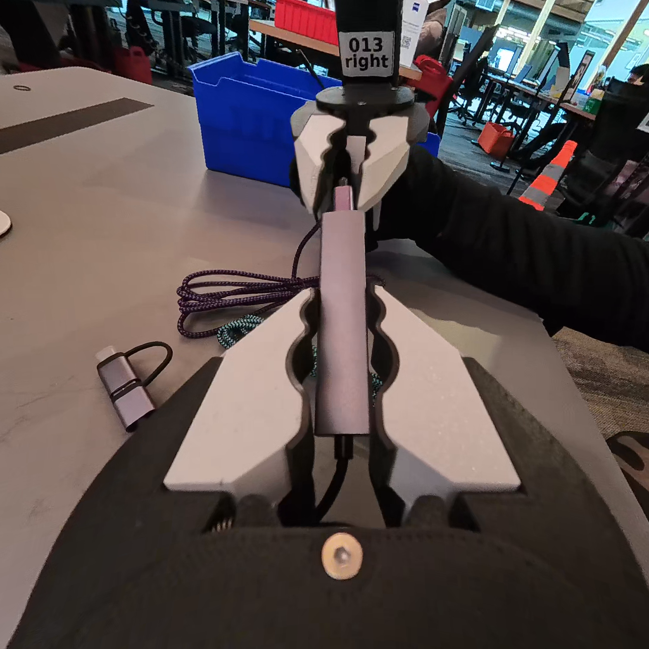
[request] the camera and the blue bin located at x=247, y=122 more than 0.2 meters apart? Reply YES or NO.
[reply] YES
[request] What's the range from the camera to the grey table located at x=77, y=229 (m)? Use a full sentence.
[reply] Relative to the camera, the grey table located at x=77, y=229 sits at a depth of 0.291 meters.
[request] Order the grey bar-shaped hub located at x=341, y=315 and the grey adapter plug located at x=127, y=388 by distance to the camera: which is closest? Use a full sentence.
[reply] In the comparison between the grey bar-shaped hub located at x=341, y=315 and the grey adapter plug located at x=127, y=388, the closer to the camera is the grey bar-shaped hub.
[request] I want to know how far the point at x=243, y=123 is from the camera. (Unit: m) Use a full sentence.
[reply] The distance from the camera to the point at x=243, y=123 is 0.383 meters.
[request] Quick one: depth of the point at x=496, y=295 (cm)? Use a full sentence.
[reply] Relative to the camera, the point at x=496, y=295 sits at a depth of 34.8 centimeters.
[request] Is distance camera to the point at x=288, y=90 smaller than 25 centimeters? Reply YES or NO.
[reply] NO
